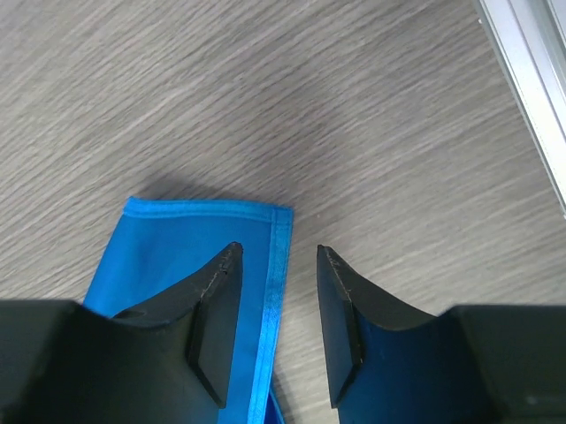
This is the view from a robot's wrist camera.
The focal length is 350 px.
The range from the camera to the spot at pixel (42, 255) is 19 centimetres.
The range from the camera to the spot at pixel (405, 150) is 15 centimetres.
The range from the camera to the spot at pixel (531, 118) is 14 centimetres.
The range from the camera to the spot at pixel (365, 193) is 16 centimetres.
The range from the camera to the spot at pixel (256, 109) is 16 centimetres.
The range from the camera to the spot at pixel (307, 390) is 19 centimetres.
